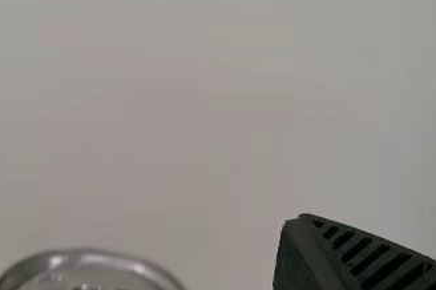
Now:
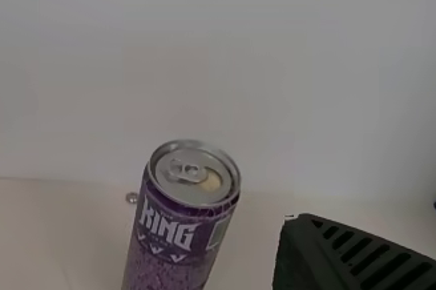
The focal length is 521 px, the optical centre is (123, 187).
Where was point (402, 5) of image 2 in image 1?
[378, 76]
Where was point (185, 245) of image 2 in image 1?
out of view
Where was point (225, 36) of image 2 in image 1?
[145, 127]
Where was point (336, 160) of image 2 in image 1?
out of view
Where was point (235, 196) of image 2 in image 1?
out of view
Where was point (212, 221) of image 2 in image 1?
out of view
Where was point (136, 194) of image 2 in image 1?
out of view
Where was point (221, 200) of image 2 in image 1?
out of view
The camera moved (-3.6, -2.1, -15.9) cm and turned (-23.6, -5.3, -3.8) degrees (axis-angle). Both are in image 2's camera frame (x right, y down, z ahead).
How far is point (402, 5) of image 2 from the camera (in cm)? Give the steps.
Same point in image 1: (378, 76)
Lens distortion: small
Without the rotation = (378, 76) rotated by (23.6, 5.3, 3.8) degrees = (519, -176)
Shift in y = -176 − 5 = -181 px
Pixels from centre = -176 − 187 = -363 px
Depth = (focal length × move down − pixels from centre × move ahead) / shift = (521 × (-2.1) − (-363) × (-15.9)) / (-181) = (-1094.1 − 5771.7) / (-181) = -6865.8 / (-181) = 37.9 cm
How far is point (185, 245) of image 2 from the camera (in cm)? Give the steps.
Same point in image 1: out of view, so can't triangulate
Depth by eye ≈ 30.5 cm
